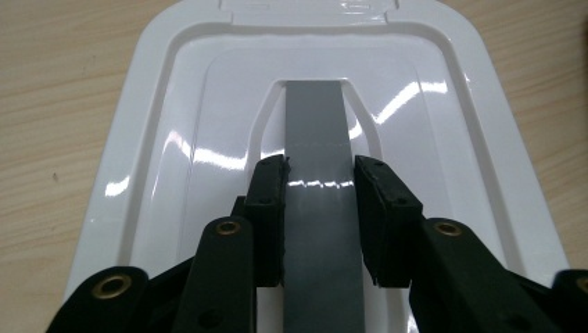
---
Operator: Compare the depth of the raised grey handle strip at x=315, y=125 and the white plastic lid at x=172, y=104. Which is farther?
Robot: the white plastic lid
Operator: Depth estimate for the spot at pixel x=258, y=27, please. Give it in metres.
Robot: 0.146 m
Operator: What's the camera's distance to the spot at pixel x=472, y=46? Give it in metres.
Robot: 0.133 m
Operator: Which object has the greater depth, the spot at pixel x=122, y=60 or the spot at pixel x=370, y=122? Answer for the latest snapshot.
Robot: the spot at pixel x=122, y=60
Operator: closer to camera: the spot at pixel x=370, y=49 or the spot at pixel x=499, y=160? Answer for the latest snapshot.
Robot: the spot at pixel x=499, y=160
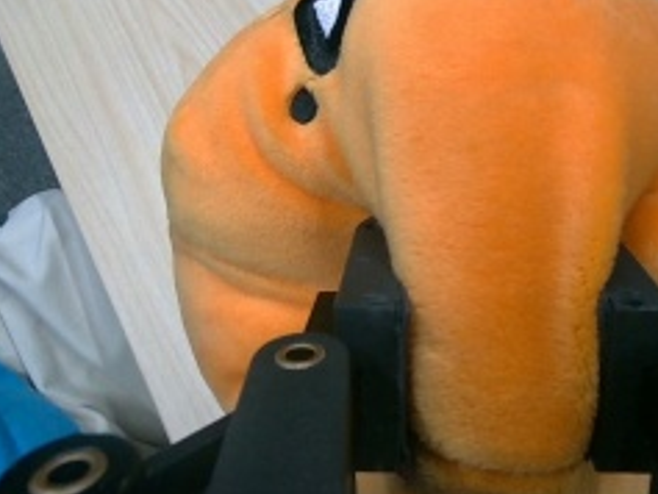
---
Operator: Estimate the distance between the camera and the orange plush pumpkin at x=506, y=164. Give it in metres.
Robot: 0.072 m
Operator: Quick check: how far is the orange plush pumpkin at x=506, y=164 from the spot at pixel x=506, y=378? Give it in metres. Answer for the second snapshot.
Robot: 0.026 m
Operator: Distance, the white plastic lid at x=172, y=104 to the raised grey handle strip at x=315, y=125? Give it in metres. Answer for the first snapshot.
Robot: 0.064 m
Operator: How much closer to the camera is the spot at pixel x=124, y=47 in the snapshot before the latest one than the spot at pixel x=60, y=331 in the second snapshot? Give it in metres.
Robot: 0.080 m
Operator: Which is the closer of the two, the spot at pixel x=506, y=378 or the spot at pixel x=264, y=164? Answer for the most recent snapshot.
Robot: the spot at pixel x=506, y=378
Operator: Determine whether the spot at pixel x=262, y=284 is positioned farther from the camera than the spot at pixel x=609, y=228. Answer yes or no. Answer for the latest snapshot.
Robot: yes
